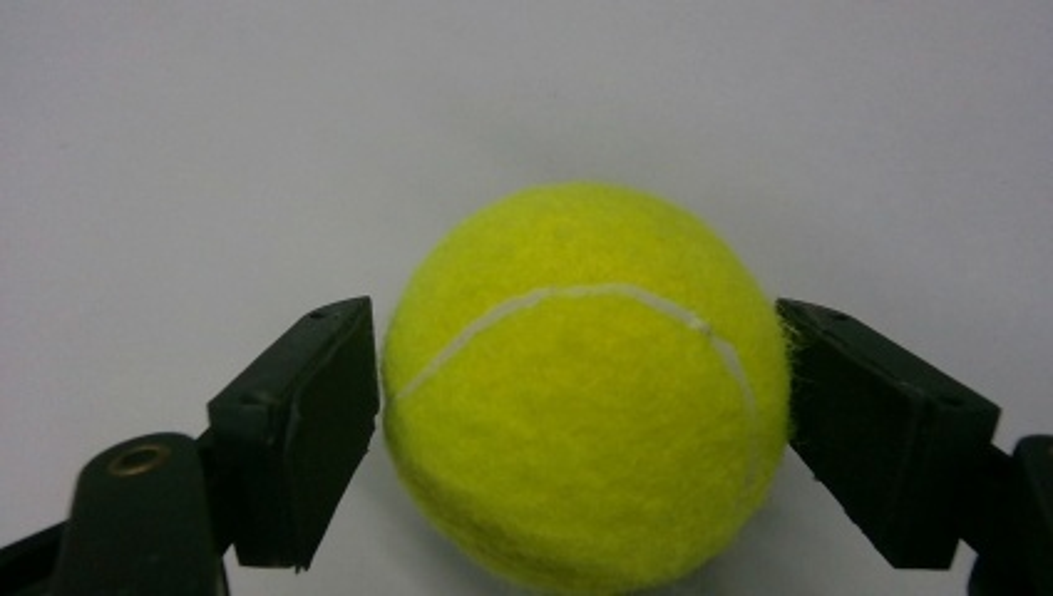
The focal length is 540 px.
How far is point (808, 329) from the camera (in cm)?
8.2
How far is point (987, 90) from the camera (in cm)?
15.2
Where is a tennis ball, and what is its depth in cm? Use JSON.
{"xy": [587, 371], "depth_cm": 5.7}
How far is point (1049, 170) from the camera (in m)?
0.141
